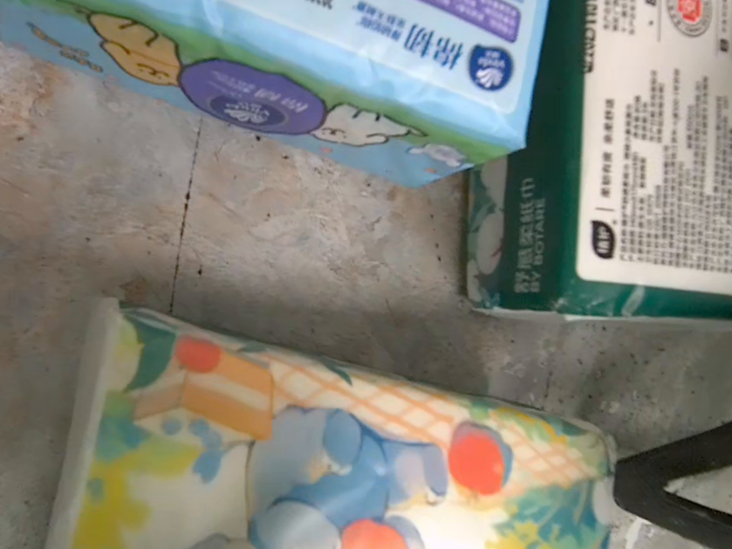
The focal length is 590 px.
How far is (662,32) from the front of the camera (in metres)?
0.18

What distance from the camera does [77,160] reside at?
0.16m

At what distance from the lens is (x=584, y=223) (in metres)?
0.17

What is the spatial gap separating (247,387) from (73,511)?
4.3cm

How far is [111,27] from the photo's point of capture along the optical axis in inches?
5.05

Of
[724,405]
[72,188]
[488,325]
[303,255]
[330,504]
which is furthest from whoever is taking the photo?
[724,405]

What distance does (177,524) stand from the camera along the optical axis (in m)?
0.12

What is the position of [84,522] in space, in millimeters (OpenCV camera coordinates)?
(-59, 48, 115)

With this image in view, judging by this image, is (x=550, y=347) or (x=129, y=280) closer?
(x=129, y=280)

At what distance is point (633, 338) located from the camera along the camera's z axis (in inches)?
9.94

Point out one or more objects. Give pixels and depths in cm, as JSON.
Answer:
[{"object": "elephant pack", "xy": [316, 548], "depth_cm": 13.3}]

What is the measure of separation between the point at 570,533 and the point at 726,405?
14.4 cm

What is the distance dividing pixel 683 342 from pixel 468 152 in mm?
150

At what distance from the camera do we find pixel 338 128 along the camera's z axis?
16.4cm

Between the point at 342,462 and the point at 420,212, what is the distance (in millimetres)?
98

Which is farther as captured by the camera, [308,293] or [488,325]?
[488,325]

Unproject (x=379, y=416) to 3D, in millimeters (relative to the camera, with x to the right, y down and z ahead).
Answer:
(2, 32, 142)

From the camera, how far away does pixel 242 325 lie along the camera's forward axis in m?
0.18
